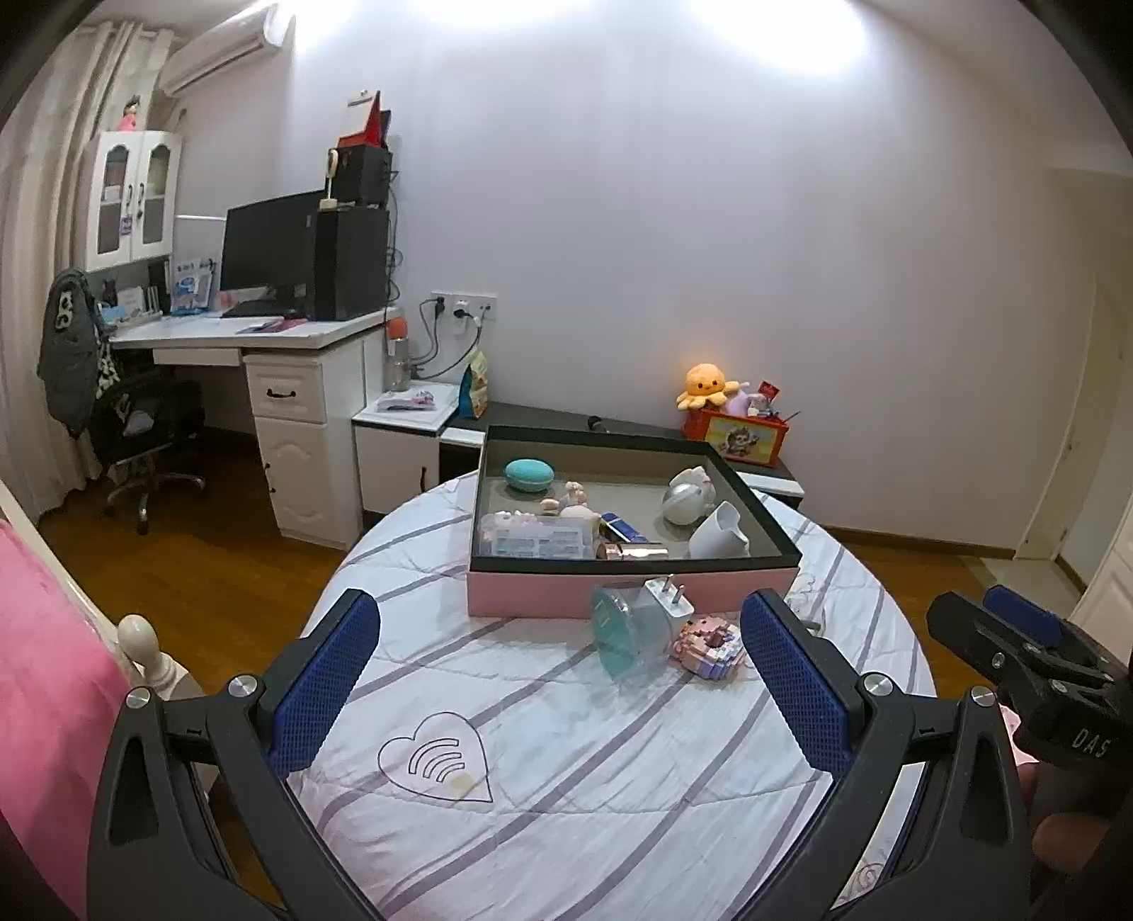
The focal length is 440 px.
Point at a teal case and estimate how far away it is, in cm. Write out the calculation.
Pixel: (530, 473)
Opposite edges: (504, 475), (554, 475)
Size in the image = 554 - 504 = 50 px
Actual size ~ 5.2 cm
Distance from the camera = focal length * actual size / size in the image = 440 * 5.2 / 50 = 45.8 cm
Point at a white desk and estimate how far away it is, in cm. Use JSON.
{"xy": [284, 341], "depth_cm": 99.6}
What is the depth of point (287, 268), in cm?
126.0
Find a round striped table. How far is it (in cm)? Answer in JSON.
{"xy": [567, 766], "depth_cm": 20.9}
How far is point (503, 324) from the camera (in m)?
1.463
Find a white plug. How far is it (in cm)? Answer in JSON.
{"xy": [666, 599], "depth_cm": 28.9}
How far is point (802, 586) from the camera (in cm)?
37.2
